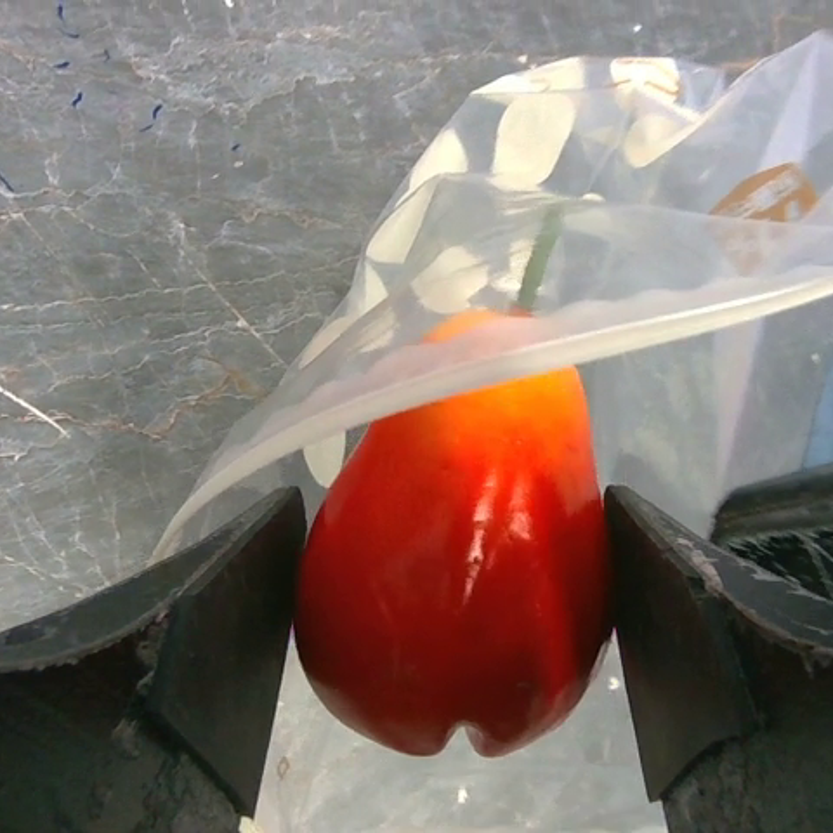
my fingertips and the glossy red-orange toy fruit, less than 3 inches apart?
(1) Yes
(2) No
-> 1
